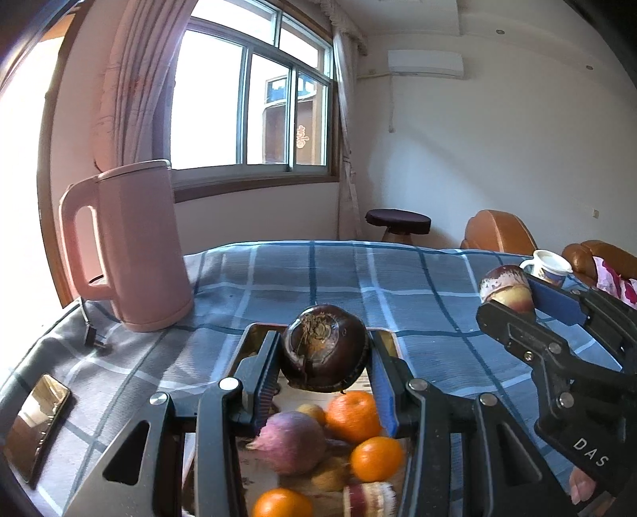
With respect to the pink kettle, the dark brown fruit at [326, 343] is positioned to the right in the frame.
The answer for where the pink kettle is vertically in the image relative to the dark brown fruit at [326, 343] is up.
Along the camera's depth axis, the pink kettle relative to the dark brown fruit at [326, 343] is farther.
